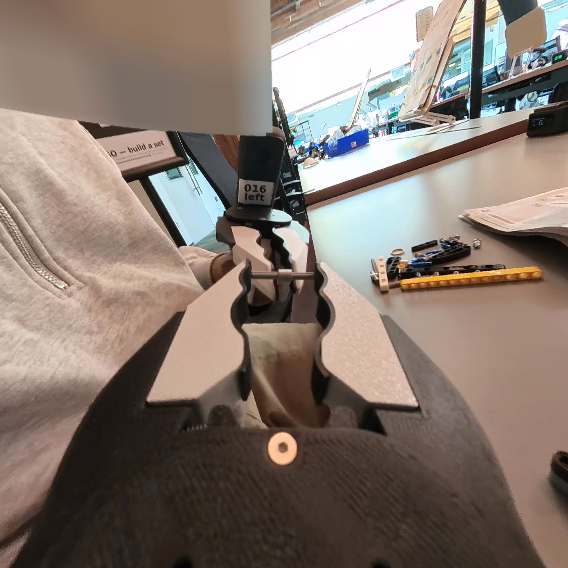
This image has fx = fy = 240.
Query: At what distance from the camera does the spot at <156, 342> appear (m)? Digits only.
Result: 0.079
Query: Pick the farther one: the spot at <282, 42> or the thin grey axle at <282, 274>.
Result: spot at <282, 42>
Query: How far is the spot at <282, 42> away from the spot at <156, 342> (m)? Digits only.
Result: 6.691
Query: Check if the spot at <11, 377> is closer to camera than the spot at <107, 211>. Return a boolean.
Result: true
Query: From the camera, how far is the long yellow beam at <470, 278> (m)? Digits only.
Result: 0.213
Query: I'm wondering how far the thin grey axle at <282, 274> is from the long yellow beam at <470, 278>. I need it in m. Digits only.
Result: 0.178
